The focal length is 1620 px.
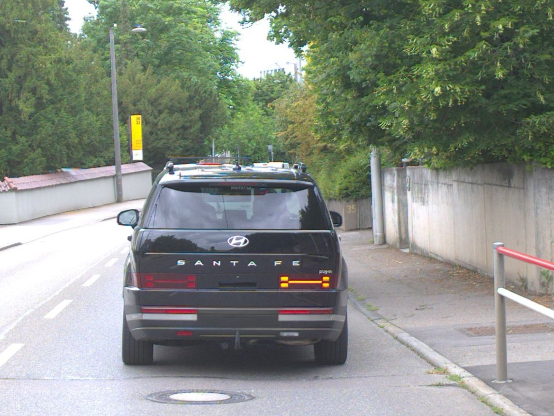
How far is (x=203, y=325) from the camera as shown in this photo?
41.1 ft

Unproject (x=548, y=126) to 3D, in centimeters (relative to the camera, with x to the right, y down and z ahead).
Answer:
(310, -92, 1873)

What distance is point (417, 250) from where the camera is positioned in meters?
31.8

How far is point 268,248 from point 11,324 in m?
6.54

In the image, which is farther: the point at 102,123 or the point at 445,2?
the point at 102,123

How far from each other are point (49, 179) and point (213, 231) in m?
58.2

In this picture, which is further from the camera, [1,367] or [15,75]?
[15,75]

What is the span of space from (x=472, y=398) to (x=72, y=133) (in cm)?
6231

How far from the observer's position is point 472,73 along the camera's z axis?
61.5 ft

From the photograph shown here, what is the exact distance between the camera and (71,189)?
7264cm

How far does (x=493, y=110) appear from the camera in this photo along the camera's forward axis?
1856 centimetres

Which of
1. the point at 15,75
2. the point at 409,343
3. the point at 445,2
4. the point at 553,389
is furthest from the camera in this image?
the point at 15,75

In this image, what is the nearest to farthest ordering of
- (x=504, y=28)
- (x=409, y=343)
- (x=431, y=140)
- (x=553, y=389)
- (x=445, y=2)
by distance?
(x=553, y=389) < (x=409, y=343) < (x=504, y=28) < (x=431, y=140) < (x=445, y=2)

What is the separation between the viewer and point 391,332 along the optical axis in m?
17.5

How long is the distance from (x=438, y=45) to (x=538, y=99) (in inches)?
51.4

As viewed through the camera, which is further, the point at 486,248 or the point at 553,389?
the point at 486,248

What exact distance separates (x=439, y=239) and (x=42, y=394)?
16790mm

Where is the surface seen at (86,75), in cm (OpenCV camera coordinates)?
(-882, -612, 7522)

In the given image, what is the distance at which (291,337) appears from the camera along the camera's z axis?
12.6 m

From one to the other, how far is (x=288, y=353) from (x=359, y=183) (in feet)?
97.6

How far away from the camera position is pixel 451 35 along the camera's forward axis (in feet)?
61.1

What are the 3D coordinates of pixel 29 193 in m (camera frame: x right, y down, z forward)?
(-9.98, -0.57, 65.08)

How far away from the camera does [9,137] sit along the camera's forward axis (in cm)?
7189
